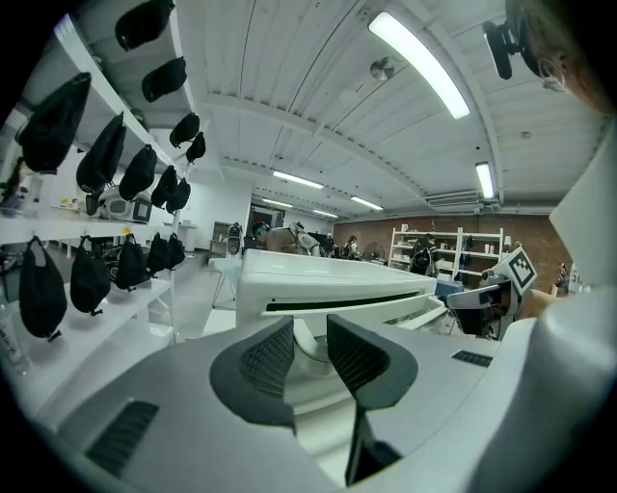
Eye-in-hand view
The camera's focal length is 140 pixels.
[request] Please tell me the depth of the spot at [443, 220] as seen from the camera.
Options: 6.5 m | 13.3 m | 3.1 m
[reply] 3.1 m
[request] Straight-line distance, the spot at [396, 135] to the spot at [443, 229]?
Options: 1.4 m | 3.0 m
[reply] 3.0 m
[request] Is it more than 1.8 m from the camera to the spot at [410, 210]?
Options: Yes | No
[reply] Yes
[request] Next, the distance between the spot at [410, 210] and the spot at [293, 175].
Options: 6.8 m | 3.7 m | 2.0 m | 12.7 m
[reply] 3.7 m
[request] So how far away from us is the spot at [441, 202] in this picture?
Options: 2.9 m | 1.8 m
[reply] 2.9 m
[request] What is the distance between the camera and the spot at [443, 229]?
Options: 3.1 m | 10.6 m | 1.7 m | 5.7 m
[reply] 3.1 m
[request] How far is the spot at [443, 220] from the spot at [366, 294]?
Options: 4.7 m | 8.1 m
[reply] 4.7 m
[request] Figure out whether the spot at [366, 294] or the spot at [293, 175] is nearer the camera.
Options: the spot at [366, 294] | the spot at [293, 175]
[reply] the spot at [366, 294]
